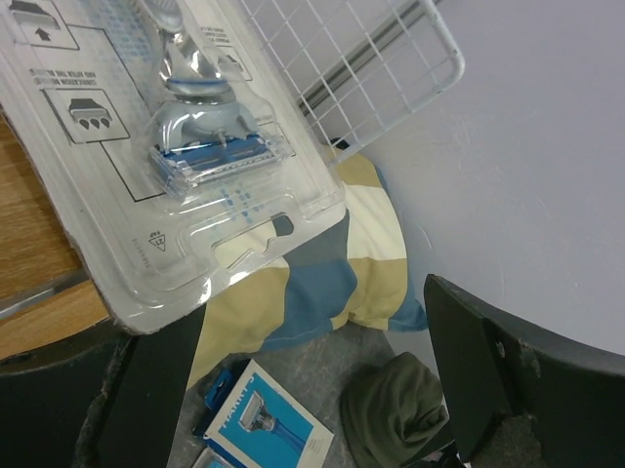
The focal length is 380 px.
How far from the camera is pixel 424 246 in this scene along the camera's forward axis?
0.765 meters

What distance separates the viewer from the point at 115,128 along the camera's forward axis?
0.101 metres

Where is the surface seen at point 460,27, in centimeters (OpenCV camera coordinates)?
(23.1, -33.7, 61.4)

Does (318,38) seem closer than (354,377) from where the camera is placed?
Yes

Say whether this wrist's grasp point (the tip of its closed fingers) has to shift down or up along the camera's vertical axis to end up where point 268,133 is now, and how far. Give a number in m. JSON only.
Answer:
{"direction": "up", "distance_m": 0.056}

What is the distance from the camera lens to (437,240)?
0.745 meters

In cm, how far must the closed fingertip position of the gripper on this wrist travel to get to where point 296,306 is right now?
33.9

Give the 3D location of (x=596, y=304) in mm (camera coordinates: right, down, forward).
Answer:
(454, 113, 617)

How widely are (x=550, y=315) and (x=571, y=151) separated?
0.282 meters

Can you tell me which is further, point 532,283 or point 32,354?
point 532,283

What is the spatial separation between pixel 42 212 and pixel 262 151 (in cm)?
6.8

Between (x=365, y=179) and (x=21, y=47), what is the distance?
0.623 m

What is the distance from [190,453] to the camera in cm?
47.2

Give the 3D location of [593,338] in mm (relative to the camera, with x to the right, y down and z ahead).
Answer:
(461, 174, 634)

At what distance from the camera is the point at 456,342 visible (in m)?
0.113

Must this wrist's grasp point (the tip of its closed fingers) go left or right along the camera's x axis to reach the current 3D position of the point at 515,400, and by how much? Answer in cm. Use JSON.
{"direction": "right", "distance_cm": 4.3}

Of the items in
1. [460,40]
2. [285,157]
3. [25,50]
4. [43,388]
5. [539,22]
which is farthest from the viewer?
[460,40]

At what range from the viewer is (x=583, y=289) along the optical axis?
62.2 centimetres

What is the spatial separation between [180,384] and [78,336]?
0.043 meters

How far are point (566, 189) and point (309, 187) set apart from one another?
599mm

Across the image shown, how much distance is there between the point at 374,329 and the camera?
2.650ft

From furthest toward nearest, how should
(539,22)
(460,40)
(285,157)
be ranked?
(460,40), (539,22), (285,157)

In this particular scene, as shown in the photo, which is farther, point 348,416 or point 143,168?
point 348,416

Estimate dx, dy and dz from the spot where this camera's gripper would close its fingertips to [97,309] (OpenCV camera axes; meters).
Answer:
(-0.132, 0.026, 0.081)

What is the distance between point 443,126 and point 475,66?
105 millimetres

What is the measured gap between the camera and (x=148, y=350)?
0.325 ft

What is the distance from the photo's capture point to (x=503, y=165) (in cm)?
63.8
